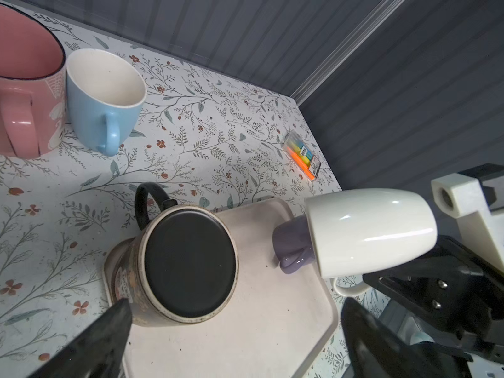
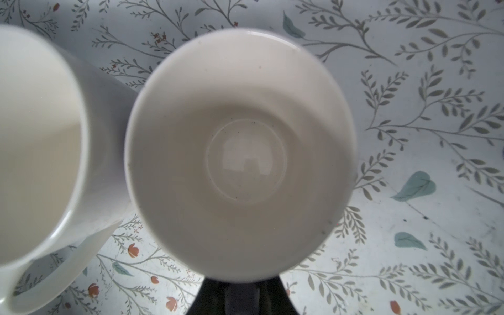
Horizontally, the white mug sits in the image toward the left.
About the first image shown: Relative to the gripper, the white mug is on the right.
